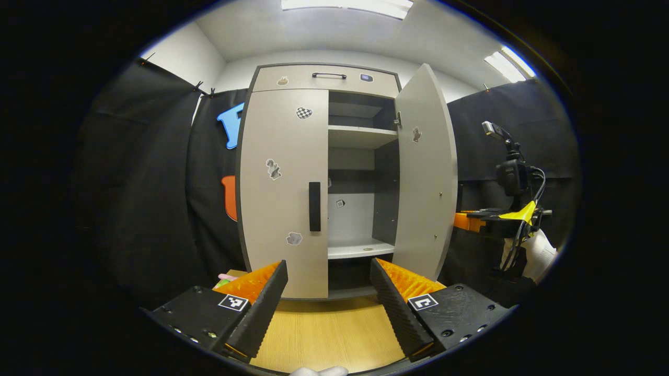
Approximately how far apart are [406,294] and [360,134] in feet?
1.790

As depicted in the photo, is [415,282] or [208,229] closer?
[415,282]

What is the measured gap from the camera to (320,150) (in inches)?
18.71

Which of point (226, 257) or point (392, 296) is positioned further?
point (226, 257)

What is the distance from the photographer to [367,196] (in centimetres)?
84.4

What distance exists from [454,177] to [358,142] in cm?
45.1

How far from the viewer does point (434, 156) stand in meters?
0.345

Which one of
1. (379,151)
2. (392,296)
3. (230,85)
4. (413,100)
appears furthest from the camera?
(230,85)

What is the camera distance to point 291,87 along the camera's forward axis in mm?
448

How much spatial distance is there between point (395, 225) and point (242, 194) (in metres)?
0.547

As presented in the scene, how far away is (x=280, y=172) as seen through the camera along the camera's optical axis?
458 millimetres

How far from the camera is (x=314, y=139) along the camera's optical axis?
1.545 feet

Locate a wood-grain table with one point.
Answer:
(329, 334)

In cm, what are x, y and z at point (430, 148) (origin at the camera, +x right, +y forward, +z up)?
(24.7, 35.4, 11.9)

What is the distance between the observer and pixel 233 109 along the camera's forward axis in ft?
2.855

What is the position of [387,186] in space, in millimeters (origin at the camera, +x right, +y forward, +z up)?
(232, 672, 18)

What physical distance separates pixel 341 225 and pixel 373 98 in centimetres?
66.9

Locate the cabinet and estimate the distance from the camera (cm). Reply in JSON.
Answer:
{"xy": [313, 182], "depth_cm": 46.4}

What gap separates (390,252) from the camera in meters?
0.556
